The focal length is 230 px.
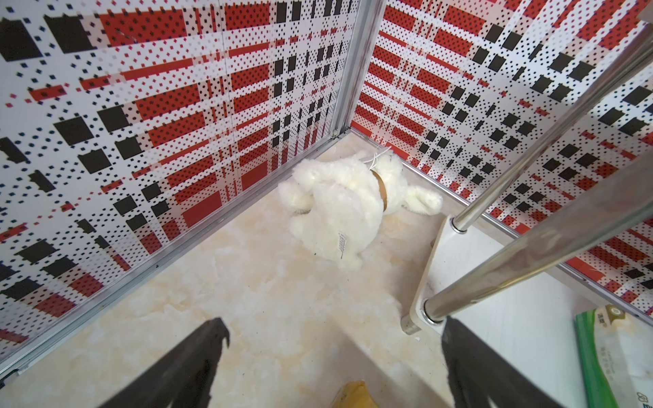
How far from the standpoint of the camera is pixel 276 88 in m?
0.385

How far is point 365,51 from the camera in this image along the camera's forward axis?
1.636ft

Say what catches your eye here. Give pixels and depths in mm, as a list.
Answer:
- plush toy [339,211]: 293 mm

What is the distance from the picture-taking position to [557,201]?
0.477 meters

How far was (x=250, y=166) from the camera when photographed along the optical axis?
1.444 ft

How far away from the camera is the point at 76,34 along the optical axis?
0.567ft

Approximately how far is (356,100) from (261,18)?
1.143 ft

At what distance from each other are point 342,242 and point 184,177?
0.800ft

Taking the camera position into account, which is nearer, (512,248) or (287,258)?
(512,248)

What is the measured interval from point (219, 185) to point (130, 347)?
0.760ft

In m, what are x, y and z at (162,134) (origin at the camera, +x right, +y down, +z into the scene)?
(-0.197, -0.074, 0.270)

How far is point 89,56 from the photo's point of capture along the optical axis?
0.609 feet

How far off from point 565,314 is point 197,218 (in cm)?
58.3

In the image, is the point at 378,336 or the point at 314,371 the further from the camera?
the point at 378,336

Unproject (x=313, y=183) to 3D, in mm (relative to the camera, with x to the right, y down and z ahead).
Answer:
(-21, -22, 311)

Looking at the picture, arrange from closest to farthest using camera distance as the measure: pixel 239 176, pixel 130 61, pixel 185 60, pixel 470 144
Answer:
pixel 130 61 → pixel 185 60 → pixel 239 176 → pixel 470 144

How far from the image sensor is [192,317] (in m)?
0.282

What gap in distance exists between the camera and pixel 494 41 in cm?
39.6
